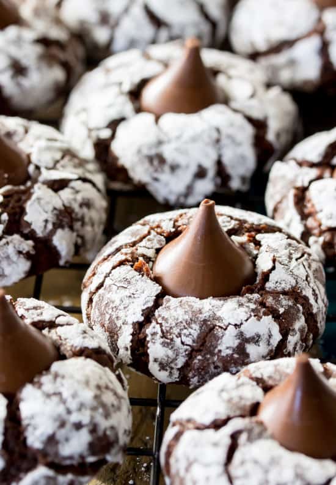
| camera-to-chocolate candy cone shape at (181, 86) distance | 24.3 cm |
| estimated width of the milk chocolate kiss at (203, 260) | 2.0 cm |
